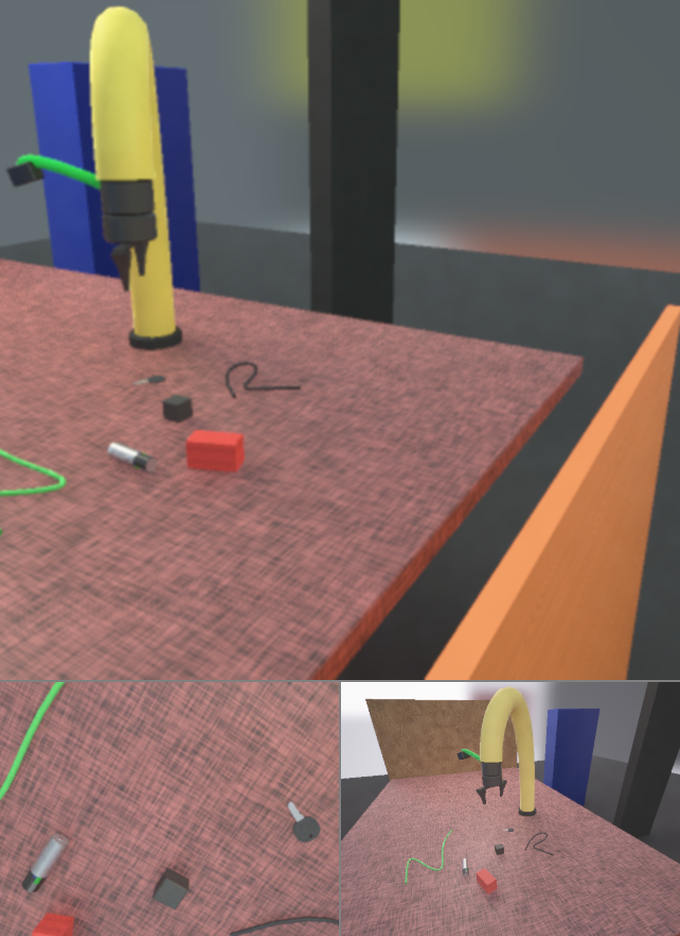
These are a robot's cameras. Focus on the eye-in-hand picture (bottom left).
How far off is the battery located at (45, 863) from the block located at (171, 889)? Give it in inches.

About 5.0 inches

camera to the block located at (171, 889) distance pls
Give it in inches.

About 12.0 inches

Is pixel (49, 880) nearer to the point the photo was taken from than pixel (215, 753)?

No

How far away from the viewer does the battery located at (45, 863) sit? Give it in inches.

About 12.4 inches

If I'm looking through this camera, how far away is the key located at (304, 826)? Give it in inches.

About 11.8 inches

